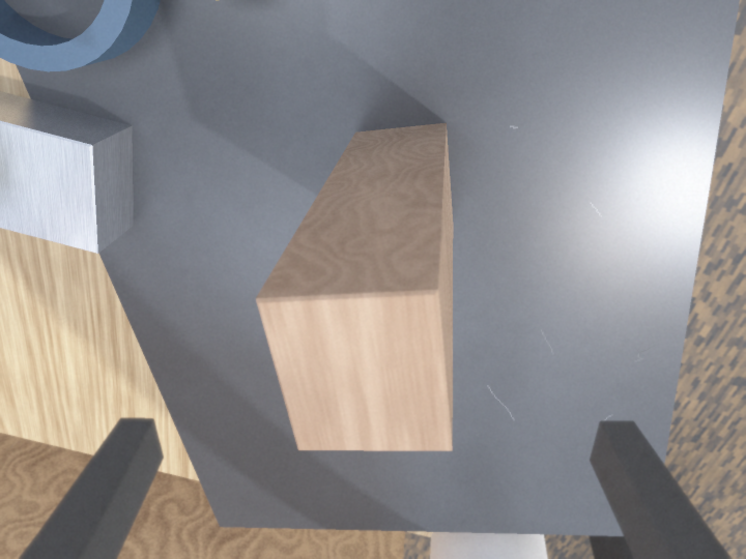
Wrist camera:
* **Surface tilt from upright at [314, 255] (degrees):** 0
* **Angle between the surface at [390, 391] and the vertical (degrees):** 90
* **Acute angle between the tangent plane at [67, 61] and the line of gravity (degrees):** 90
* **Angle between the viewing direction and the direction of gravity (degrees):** 31
